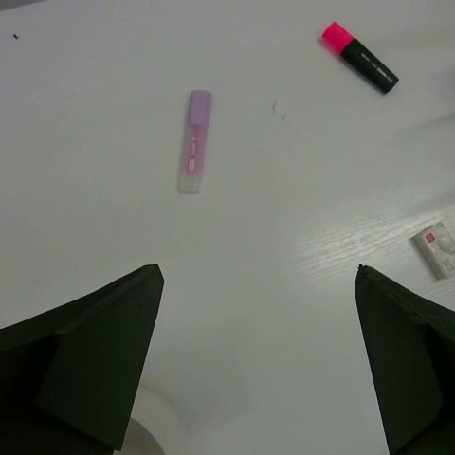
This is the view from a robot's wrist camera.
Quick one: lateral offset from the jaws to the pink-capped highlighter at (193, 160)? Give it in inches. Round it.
3 in left, roughly.
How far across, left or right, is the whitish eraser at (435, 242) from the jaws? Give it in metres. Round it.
0.18 m right, roughly.
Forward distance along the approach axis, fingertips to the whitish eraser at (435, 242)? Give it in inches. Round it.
6 in.
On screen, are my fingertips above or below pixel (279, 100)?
The fingertips appear below pixel (279, 100) in the camera image.
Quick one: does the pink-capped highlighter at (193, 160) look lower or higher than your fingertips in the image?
The pink-capped highlighter at (193, 160) is higher in the image.
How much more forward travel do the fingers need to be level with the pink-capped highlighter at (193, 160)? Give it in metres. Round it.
0.23 m along the approach axis.
